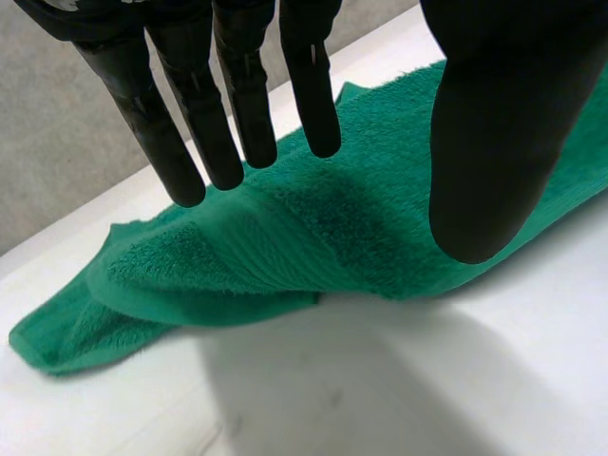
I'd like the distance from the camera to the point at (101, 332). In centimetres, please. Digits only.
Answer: 21.1
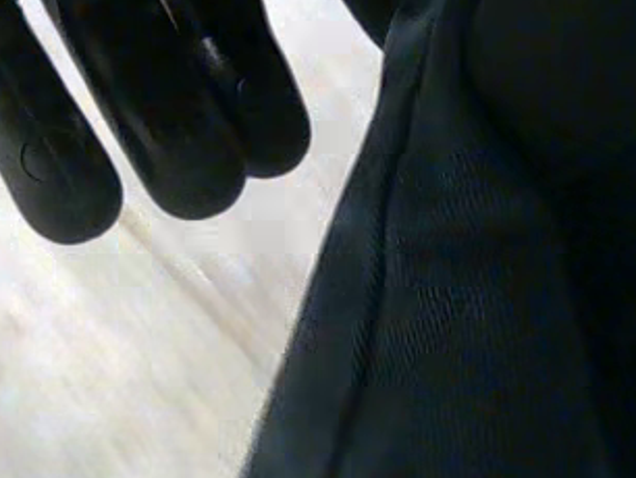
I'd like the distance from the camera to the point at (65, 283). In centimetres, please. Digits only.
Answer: 66.4
